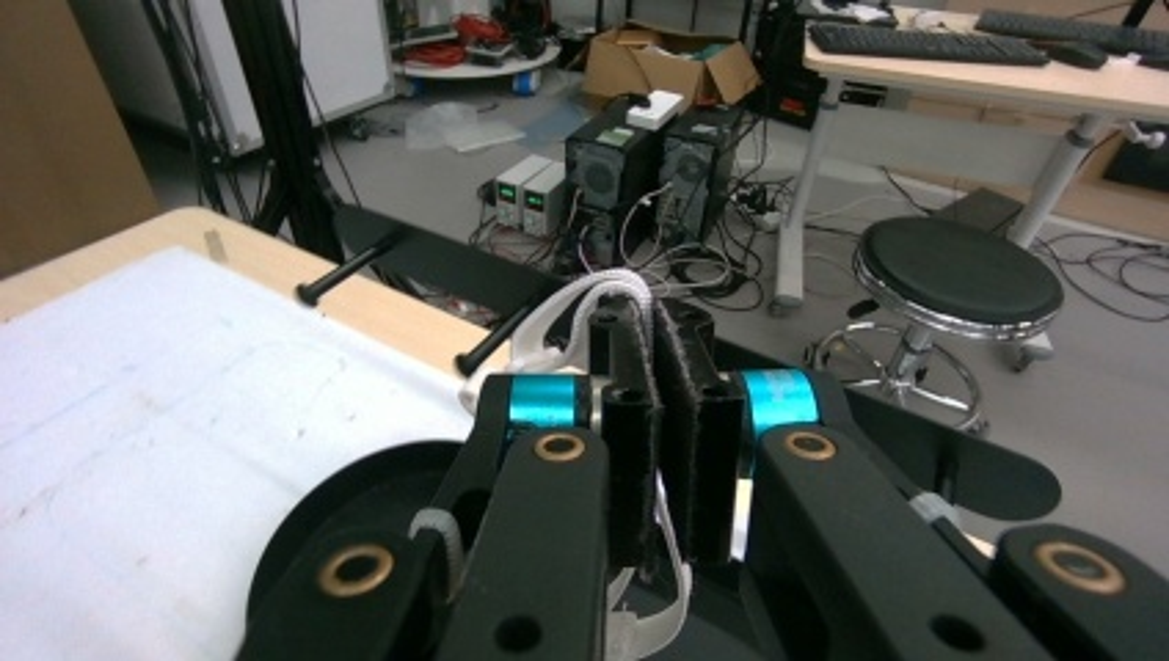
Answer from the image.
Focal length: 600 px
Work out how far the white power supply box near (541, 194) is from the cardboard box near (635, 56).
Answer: 1.08 m
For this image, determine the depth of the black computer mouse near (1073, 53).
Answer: 1.15 m
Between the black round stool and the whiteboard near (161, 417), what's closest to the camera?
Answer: the whiteboard
